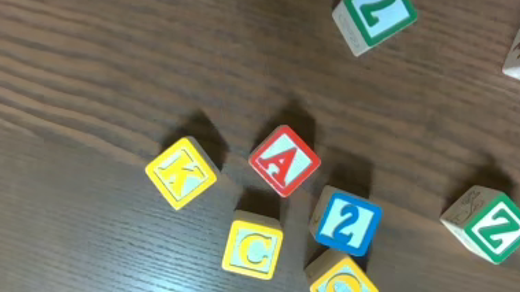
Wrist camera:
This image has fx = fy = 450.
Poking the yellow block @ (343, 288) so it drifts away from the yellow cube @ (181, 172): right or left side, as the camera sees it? left
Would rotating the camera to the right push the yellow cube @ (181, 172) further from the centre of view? yes
